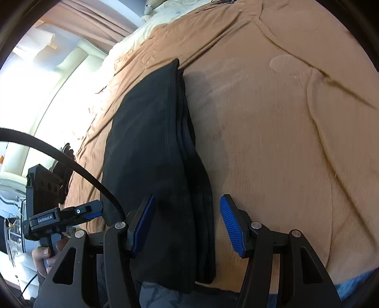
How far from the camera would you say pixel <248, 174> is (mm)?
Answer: ~120 mm.
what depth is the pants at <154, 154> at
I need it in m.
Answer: ~0.140 m.
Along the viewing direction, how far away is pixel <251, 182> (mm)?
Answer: ~117 mm.
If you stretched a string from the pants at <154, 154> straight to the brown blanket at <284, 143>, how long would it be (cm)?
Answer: ~11.9 cm.
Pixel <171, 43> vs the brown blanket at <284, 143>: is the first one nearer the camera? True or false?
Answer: False.
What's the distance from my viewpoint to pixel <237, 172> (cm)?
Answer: ~12.7 cm.
